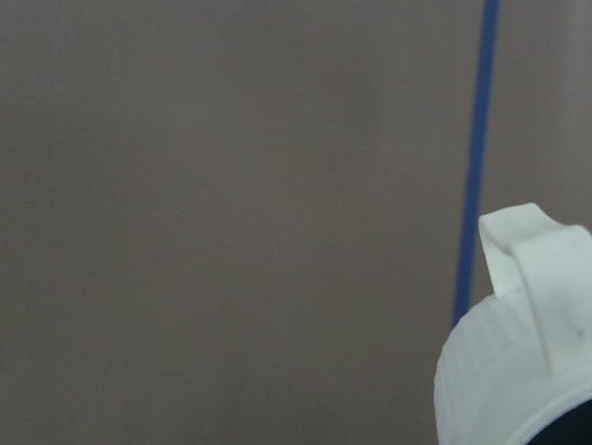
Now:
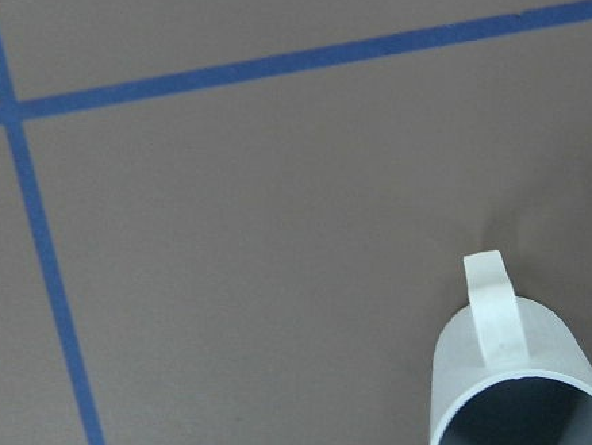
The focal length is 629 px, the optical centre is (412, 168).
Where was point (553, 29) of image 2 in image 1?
out of view
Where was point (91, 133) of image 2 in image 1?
out of view
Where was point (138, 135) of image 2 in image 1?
out of view
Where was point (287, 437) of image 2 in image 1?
out of view
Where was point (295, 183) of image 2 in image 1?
out of view
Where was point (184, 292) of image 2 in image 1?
out of view
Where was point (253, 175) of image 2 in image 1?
out of view
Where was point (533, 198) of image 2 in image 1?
out of view
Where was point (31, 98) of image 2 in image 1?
out of view
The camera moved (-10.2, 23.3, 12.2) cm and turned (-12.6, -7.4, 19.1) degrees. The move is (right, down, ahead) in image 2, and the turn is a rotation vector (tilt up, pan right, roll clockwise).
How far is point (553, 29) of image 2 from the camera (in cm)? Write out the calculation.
Same point in image 1: out of view, so can't triangulate
Estimated depth ≈ 31.1 cm
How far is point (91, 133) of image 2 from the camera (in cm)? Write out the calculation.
Same point in image 1: out of view, so can't triangulate
Estimated depth ≈ 32.7 cm
